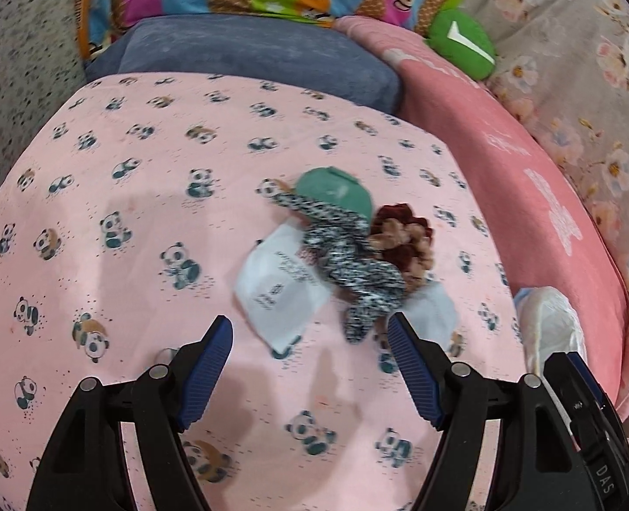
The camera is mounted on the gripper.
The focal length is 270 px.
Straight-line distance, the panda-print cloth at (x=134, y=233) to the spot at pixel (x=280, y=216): 12.9 centimetres.
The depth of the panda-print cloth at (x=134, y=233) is 18.2 centimetres.
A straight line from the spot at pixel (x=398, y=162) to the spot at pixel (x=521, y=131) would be 81.5 centimetres long.
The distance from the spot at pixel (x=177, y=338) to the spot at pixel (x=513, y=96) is 137.5 centimetres.
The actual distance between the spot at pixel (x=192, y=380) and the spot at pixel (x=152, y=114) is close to 32.0 centimetres.
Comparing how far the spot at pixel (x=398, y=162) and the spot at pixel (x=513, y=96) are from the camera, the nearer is the spot at pixel (x=398, y=162).
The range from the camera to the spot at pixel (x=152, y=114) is 25.1 centimetres.
